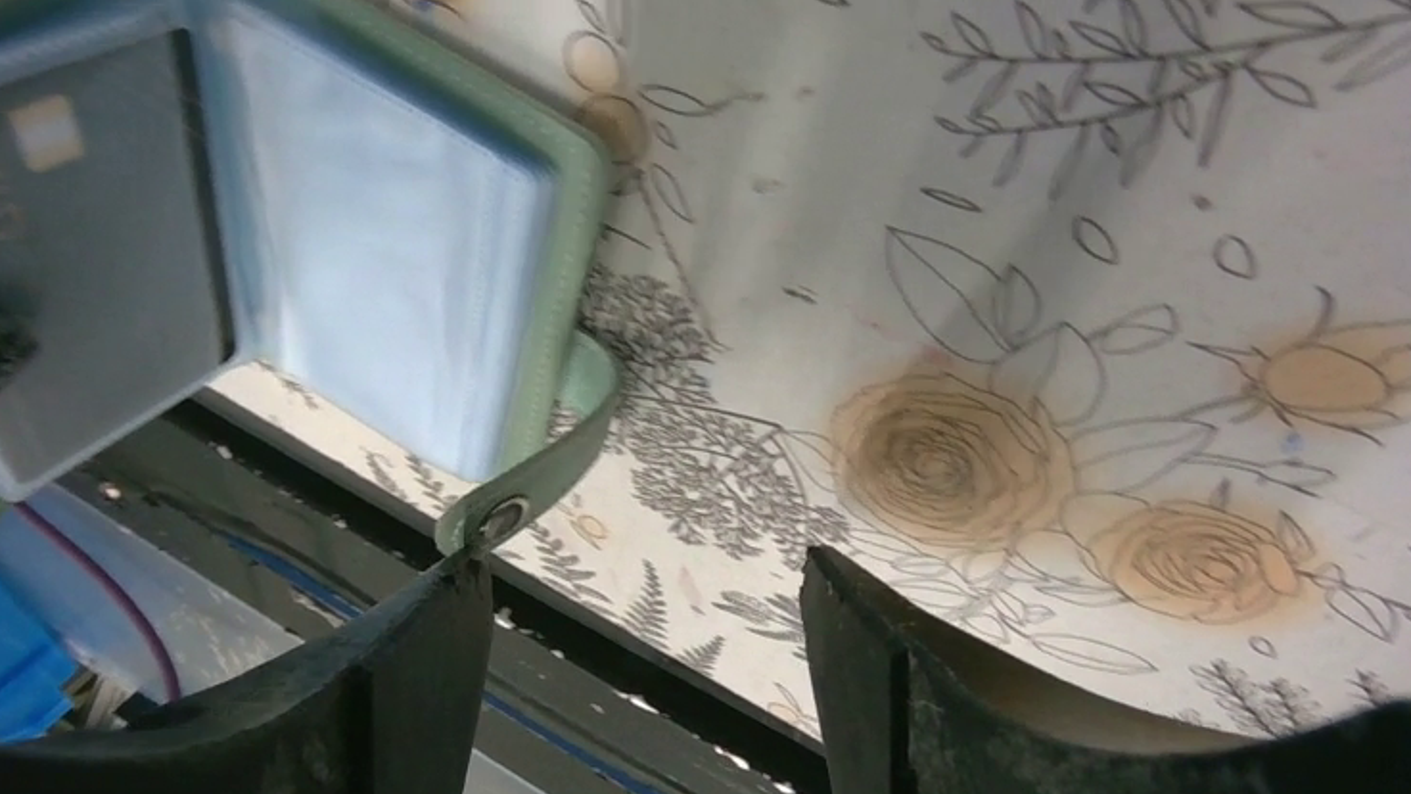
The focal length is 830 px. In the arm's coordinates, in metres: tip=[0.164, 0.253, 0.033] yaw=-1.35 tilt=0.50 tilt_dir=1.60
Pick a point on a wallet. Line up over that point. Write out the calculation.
Wallet: pixel (221, 177)
Where the gripper would land: (716, 459)
Offset right in the picture ≈ -0.101 m
Offset up in the picture ≈ 0.045 m
Picture right, in the arm's axes = (cos(yaw), sin(yaw)) = (cos(-1.35), sin(-1.35)) = (0.219, -0.976)
Picture up, in the arm's axes = (-sin(yaw), cos(yaw)) = (0.976, 0.219)
Move = offset right × picture right + offset up × picture up = -0.101 × (0.219, -0.976) + 0.045 × (0.976, 0.219) = (0.022, 0.108) m
Target = tip + move = (0.164, 0.253) + (0.022, 0.108) = (0.186, 0.361) m
Length of the move = √(0.022² + 0.108²) = 0.110 m
Lined up to begin with (within 0.02 m)? 0.110 ≥ 0.02, so no
